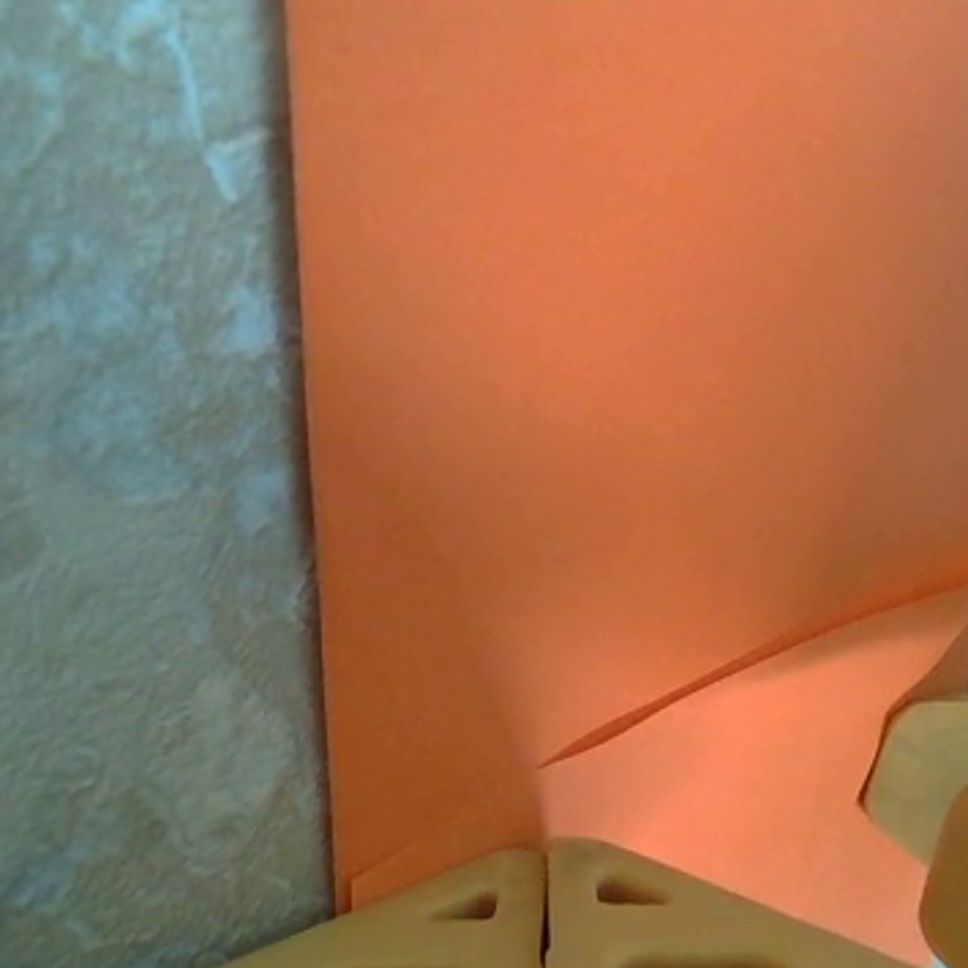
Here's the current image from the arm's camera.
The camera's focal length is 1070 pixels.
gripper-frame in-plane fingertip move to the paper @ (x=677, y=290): Right by 0.4 in, then up by 1.9 in.
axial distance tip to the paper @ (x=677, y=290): 0.7 in.
